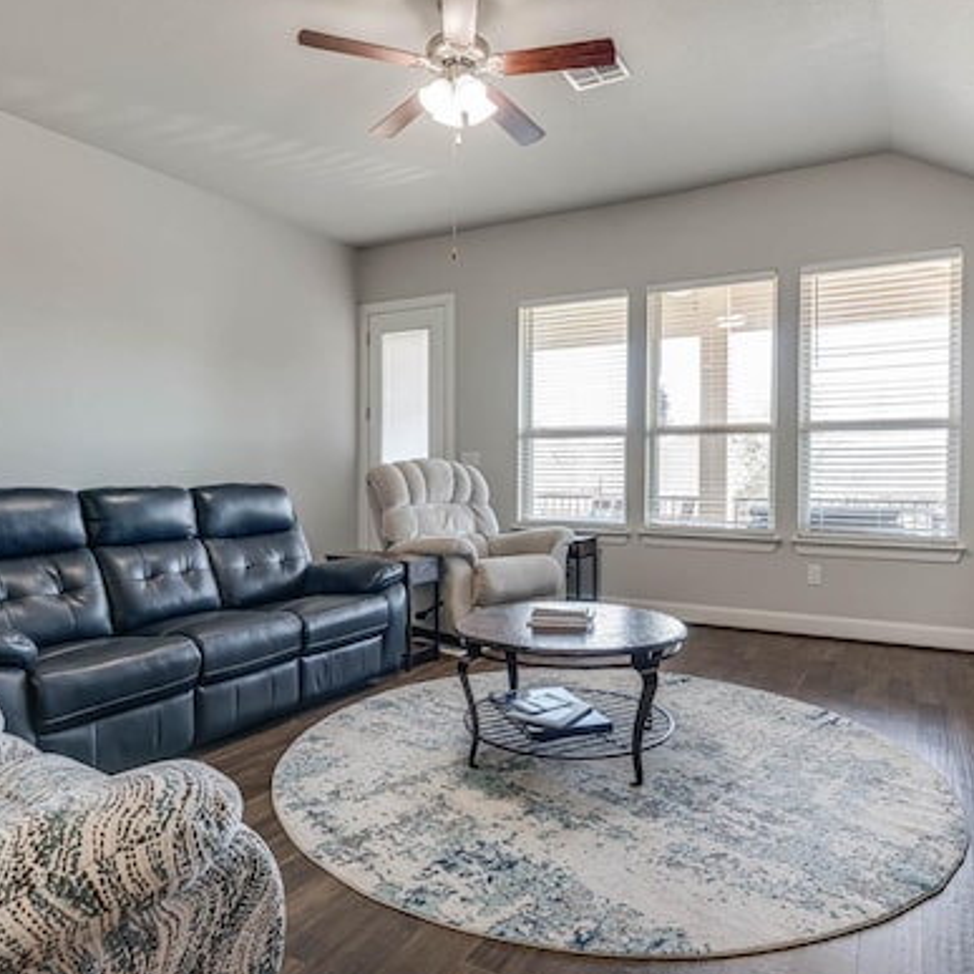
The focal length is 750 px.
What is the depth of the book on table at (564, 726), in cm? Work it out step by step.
Edges: (529, 733), (612, 722)
Physical size ≈ 27.8 cm
Size in pixels = √((612 - 529)² + (733 - 722)²) = 84 px
Depth = focal length × physical size / size in pixels = 750 × 27.8 / 84 = 248.2 cm
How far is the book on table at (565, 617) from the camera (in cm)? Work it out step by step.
Edges: (529, 617), (593, 617)
Physical size ≈ 23.7 cm
Size in pixels = 593 - 529 = 64 px
Depth = focal length × physical size / size in pixels = 750 × 23.7 / 64 = 277.7 cm
